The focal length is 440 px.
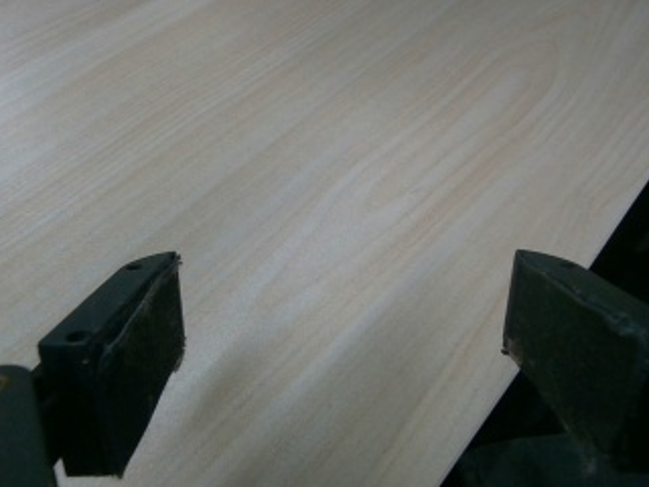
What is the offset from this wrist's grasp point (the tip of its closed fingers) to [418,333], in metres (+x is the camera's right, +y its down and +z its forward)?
(0.022, 0.019, 0.016)

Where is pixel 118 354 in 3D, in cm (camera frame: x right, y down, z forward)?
(-3.2, 1.7, 6.8)

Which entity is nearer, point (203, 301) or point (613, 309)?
point (613, 309)

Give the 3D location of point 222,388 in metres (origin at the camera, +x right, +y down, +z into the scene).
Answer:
(-0.028, 0.039, 0.119)

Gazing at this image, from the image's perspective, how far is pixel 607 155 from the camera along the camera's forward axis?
0.169 m

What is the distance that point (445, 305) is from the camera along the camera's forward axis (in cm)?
13.5

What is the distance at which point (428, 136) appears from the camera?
0.550 feet

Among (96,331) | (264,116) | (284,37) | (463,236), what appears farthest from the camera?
(284,37)

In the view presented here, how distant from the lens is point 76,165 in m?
0.152

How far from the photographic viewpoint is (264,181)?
0.502 feet

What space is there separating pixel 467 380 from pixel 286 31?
0.524 feet

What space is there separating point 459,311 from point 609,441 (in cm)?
6.8

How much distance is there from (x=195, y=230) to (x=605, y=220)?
13.9 cm

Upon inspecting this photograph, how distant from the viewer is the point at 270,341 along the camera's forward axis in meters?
0.126

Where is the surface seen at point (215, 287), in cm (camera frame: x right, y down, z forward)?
(-3.3, 1.3, 13.3)

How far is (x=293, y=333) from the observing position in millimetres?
127

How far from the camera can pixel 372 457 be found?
0.371ft

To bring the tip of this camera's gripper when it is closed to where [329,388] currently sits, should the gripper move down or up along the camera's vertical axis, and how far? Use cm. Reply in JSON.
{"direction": "down", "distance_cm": 3.2}

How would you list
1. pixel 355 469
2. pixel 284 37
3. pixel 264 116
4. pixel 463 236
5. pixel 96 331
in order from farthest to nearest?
pixel 284 37 → pixel 264 116 → pixel 463 236 → pixel 355 469 → pixel 96 331

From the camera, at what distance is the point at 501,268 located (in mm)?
142

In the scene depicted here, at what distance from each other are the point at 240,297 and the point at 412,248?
57 mm

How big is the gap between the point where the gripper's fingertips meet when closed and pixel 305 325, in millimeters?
25

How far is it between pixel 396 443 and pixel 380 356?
0.91 inches

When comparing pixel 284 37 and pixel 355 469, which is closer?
pixel 355 469

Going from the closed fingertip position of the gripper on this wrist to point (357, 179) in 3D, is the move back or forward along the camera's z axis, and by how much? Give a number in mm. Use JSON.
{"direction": "forward", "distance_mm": 42}

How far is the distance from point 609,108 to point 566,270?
0.134 m

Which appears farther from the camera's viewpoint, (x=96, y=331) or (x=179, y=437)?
(x=179, y=437)
